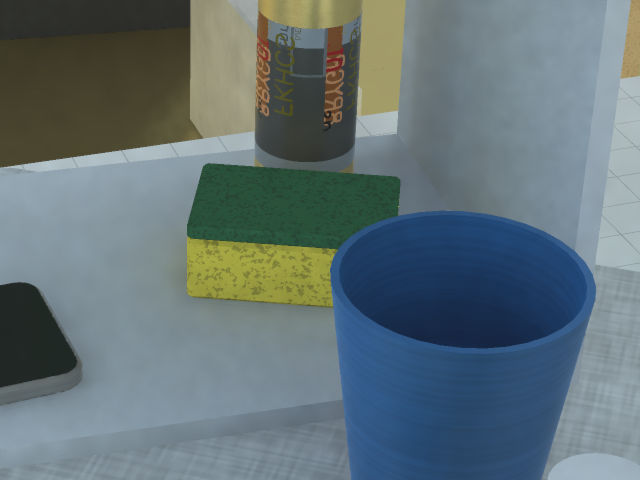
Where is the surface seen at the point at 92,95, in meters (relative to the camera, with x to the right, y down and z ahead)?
(-0.315, -0.200, 2.561)

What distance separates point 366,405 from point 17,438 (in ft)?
0.485

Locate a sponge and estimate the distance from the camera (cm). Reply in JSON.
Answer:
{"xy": [277, 230], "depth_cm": 75.2}

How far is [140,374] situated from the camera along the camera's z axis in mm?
723

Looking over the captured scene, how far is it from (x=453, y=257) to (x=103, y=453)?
153 mm

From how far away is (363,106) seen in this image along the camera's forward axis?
2.564 meters

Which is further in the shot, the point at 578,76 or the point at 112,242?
the point at 112,242

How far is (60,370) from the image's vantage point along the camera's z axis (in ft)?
2.327

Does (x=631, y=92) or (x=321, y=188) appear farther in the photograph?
(x=631, y=92)

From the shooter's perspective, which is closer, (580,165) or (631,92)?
(580,165)

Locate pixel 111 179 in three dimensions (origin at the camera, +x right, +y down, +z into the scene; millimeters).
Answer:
(-96, -28, 854)

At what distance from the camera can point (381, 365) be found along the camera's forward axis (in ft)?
1.954

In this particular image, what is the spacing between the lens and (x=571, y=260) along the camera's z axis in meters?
0.631

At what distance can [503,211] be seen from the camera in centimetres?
77.7

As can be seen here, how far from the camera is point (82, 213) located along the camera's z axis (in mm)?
827

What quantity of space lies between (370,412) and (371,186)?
0.191 metres

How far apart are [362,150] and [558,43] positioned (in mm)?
202

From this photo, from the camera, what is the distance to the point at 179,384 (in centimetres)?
71.9
